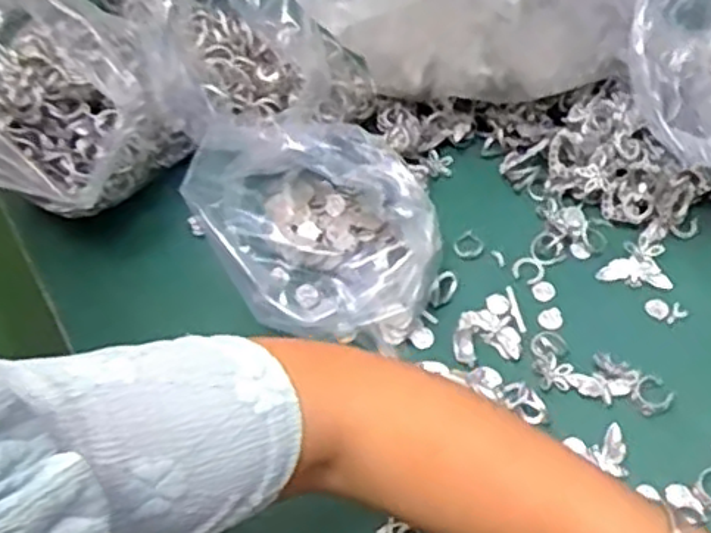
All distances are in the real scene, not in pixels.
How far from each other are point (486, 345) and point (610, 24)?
291mm

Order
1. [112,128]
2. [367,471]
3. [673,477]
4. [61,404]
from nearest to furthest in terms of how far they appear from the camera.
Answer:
[61,404] < [367,471] < [673,477] < [112,128]

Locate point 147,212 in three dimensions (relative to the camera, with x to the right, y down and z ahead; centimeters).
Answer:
(-15.2, -4.0, 62.2)

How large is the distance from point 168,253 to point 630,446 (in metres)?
0.344

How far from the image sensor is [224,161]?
21.24 inches

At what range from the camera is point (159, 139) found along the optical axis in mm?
619

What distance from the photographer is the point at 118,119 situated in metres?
0.555

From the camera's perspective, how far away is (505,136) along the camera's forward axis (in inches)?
25.07

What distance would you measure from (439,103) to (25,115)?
28.7cm

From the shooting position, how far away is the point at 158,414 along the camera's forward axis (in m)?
0.295

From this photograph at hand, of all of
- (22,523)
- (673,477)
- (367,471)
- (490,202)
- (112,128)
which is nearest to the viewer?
(22,523)

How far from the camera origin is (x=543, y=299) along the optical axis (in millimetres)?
566

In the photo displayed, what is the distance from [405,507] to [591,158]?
1.091ft

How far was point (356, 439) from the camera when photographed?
340 millimetres

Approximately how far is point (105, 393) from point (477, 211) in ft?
1.228

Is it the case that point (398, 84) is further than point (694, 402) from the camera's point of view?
Yes

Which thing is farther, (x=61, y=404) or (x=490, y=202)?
(x=490, y=202)

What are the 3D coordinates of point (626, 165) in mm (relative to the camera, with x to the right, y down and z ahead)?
(192, -72, 585)

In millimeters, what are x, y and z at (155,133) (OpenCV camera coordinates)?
(-145, -96, 611)

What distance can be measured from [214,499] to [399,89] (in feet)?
1.328

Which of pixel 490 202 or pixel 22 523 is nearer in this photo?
pixel 22 523

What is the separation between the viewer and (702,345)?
0.537 m

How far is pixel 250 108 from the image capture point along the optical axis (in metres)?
0.604
